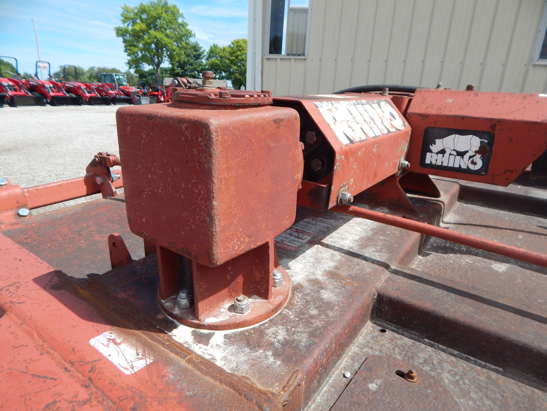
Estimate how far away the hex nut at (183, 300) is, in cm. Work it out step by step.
Opposite edges: (184, 288), (184, 309)
Physical size ≈ 4.0 cm
Apparent size = 309 - 288 = 21 px
Focal length ≈ 350 px
Distance from the camera = focal length × physical size / apparent size = 350 × 4.0 / 21 = 66.7 cm
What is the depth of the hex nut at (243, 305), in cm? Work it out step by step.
Opposite edges: (241, 294), (241, 313)
Physical size ≈ 3.7 cm
Apparent size = 313 - 294 = 19 px
Distance from the camera = focal length × physical size / apparent size = 350 × 3.7 / 19 = 68.2 cm
